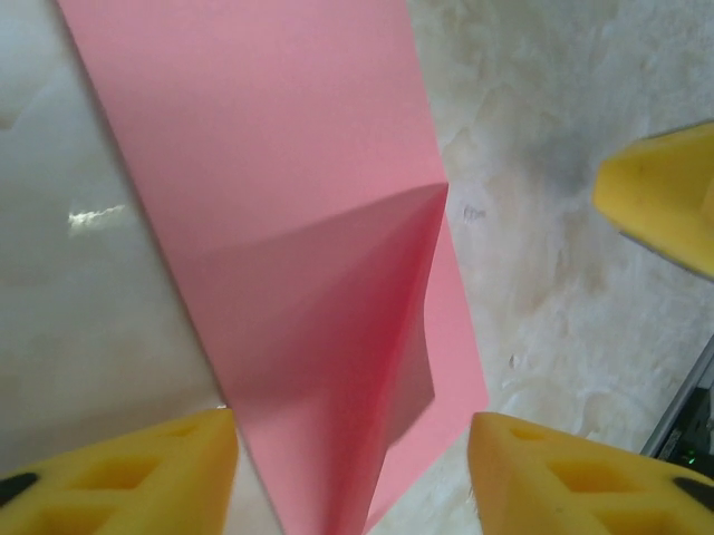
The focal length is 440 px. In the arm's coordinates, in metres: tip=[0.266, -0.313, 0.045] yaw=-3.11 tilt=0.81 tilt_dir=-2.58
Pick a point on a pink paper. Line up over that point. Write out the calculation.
Pink paper: pixel (271, 119)
Where the gripper would land: (277, 394)
Offset right in the image ≈ -0.001 m
Offset up in the image ≈ 0.070 m
Image right, in the arm's axes = (cos(yaw), sin(yaw)) = (cos(-3.11), sin(-3.11)) = (-1.000, -0.032)
Image up, in the arm's axes = (-sin(yaw), cos(yaw)) = (0.032, -1.000)
Move = offset right × image right + offset up × image up = -0.001 × (-1.000, -0.032) + 0.070 × (0.032, -1.000) = (0.003, -0.070) m
Goal = tip + move = (0.266, -0.313) + (0.003, -0.070) = (0.269, -0.383) m
Length of the move = √(0.003² + (-0.070)²) = 0.070 m
Lined up before the move (within 0.02 m)? 0.070 ≥ 0.02, so no
